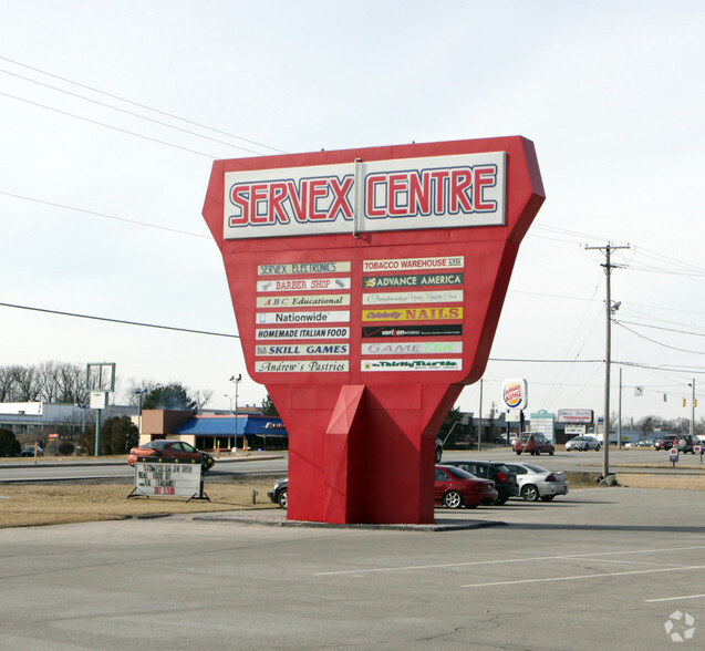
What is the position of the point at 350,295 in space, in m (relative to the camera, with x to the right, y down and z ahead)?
(-0.06, -0.76, 23.28)

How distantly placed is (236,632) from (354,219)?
15.7 m

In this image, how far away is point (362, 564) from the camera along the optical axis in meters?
14.4

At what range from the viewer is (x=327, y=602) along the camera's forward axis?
10406mm

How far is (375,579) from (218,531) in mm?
8859

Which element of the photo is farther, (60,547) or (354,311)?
(354,311)

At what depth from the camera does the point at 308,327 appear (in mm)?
23656

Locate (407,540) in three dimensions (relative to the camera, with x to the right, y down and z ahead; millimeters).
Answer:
(1119, 4353, 18859)

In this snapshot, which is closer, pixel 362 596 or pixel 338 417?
pixel 362 596

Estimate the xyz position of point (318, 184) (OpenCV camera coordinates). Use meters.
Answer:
(-0.88, -3.61, 23.89)

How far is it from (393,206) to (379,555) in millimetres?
9907

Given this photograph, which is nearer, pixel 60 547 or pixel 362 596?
pixel 362 596

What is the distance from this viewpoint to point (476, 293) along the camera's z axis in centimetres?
2200

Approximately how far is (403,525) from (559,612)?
12.3 m

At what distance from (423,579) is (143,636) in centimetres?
507

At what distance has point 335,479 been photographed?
22391mm

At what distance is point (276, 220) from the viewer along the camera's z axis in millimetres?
24250

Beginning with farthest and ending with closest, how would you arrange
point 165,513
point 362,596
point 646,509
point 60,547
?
point 646,509, point 165,513, point 60,547, point 362,596

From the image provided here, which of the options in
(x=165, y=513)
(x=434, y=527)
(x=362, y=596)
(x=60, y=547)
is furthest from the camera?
(x=165, y=513)

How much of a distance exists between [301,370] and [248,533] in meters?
4.64

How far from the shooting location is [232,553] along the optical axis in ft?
52.9

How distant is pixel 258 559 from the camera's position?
1502 cm

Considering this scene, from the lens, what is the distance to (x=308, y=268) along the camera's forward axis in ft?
78.1
